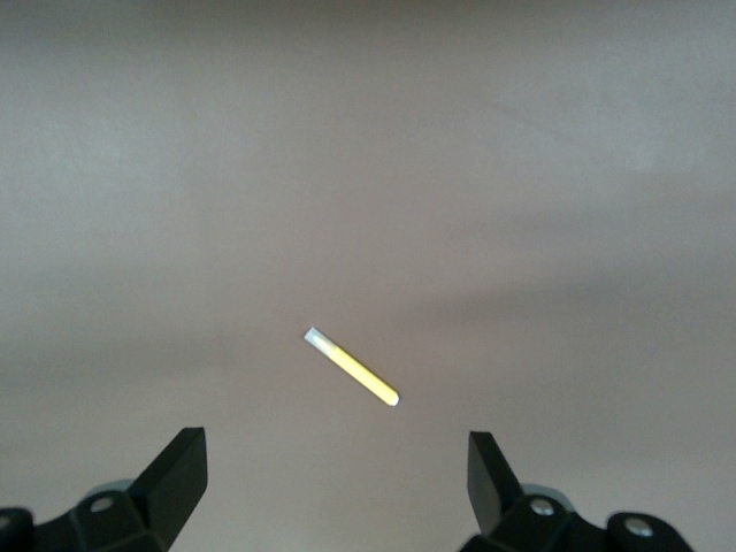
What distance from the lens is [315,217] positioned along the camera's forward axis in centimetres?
47.3

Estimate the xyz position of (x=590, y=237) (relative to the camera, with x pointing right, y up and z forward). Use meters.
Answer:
(0.245, 0.045, 0.493)

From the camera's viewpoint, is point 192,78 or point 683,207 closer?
point 192,78

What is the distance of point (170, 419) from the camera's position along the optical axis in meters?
0.514

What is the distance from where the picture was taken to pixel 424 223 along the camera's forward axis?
480 millimetres

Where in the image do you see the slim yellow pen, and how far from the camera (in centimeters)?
(351,367), 50.4 centimeters

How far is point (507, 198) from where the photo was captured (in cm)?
47.9

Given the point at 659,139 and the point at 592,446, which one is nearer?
the point at 659,139

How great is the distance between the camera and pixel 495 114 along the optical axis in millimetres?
460

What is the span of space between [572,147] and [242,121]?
346 millimetres

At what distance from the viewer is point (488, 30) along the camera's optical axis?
0.441 metres

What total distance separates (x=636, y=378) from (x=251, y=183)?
0.503 m

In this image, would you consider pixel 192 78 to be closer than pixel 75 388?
Yes

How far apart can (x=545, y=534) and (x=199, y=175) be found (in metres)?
0.450

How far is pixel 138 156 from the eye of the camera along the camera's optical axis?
44.9cm

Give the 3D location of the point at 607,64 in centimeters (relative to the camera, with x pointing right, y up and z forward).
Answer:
(24.4, 22.0, 45.4)

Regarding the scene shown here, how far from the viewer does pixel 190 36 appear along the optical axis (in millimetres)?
428

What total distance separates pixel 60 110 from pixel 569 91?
0.515m
